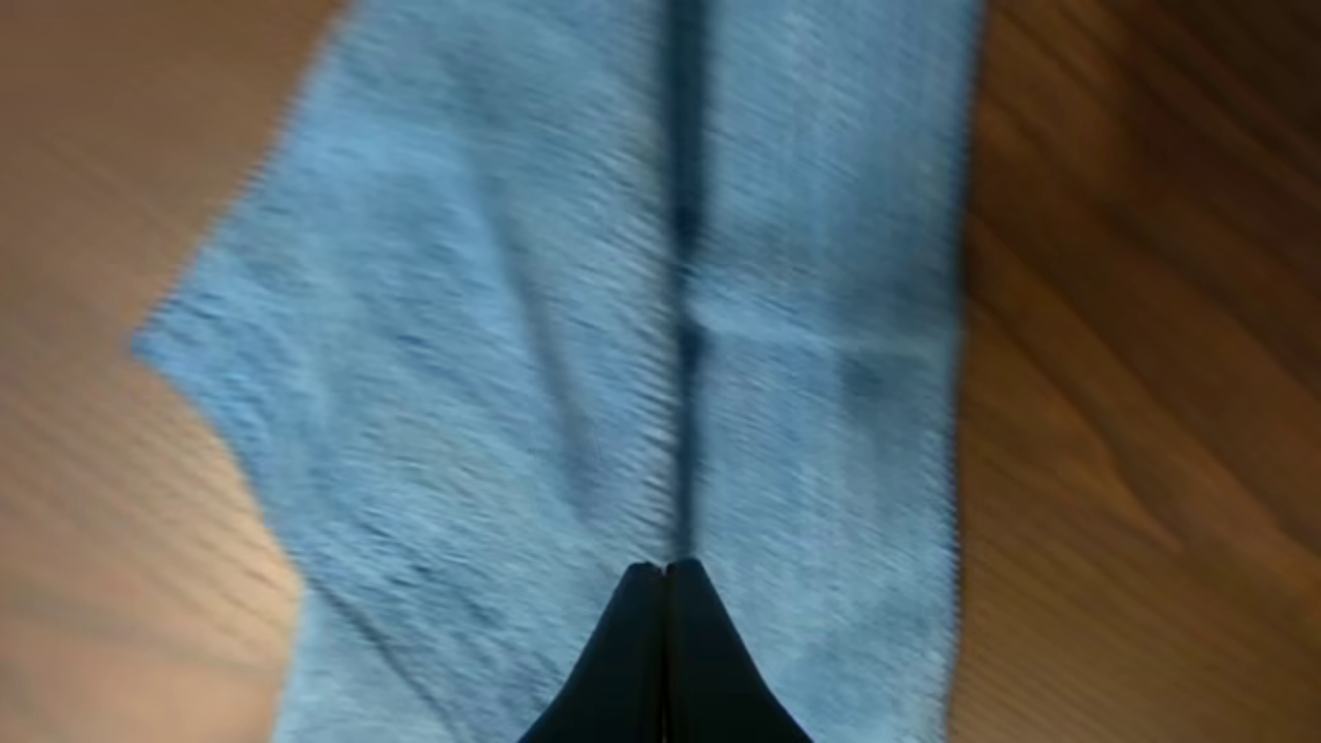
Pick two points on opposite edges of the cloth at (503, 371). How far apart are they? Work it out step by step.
Actual size ~ 20.1 cm
Edges: (162, 371), (954, 371)
Apparent size = 954 - 162 = 792 px
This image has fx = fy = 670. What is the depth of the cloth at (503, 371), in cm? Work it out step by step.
Depth = focal length * actual size / apparent size = 670 * 20.1 / 792 = 17.0 cm
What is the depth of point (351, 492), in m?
0.177
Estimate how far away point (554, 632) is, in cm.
18.2
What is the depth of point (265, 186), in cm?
15.9
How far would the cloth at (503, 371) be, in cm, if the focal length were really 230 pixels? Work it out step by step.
Depth = focal length * actual size / apparent size = 230 * 20.1 / 792 = 5.8 cm
